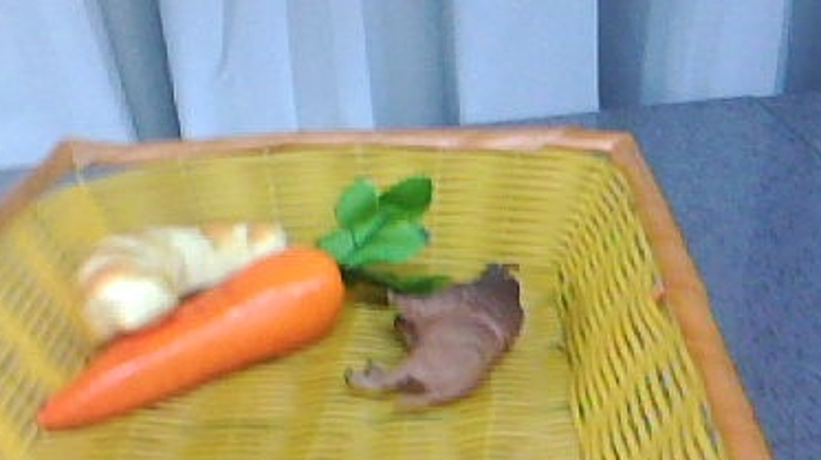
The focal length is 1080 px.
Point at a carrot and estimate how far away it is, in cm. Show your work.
Pixel: (282, 300)
Edges: (70, 381), (342, 279)
Span in the image = √((342 - 70)² + (381 - 279)²) = 290 px
Physical span ≈ 12.1 cm
Depth = focal length · physical span / span in the image = 1080 · 12.1 / 290 = 45.1 cm
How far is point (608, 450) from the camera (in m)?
0.386
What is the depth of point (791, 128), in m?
0.681
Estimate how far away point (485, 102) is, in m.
0.717
